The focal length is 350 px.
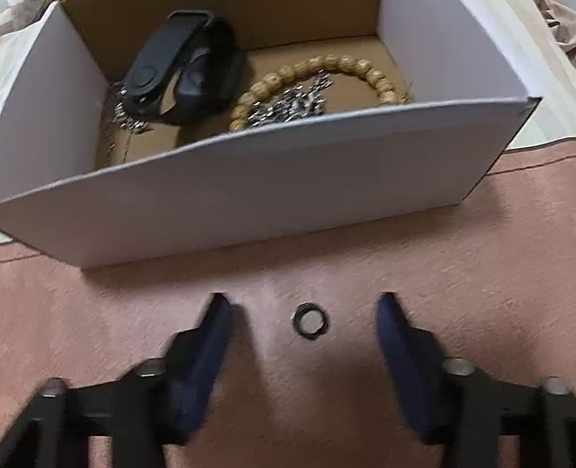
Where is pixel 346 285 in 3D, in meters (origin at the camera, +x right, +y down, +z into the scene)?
(0.022, 0.020, 0.131)

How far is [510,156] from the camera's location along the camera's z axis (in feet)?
0.472

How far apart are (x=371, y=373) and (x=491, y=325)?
5.2cm

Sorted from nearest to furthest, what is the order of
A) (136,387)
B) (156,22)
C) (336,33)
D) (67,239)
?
(136,387) < (67,239) < (156,22) < (336,33)

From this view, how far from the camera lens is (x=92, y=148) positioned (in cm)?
15.6

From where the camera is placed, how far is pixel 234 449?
0.112 metres

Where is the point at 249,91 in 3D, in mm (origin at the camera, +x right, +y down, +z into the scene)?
(-20, -72, 165)

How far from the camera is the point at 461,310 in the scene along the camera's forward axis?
0.123m

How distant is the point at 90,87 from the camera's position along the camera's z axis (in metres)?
0.155

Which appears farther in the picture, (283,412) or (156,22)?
(156,22)

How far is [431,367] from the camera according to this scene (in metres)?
0.078

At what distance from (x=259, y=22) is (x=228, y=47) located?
23mm

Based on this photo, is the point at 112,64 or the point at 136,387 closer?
the point at 136,387

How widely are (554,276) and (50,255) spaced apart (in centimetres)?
21.7

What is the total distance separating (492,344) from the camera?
0.116 m

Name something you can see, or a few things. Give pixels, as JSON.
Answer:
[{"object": "small dark metal ring", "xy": [310, 319]}, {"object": "tan wooden bead bracelet", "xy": [346, 68]}]

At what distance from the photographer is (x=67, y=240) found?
10.8cm
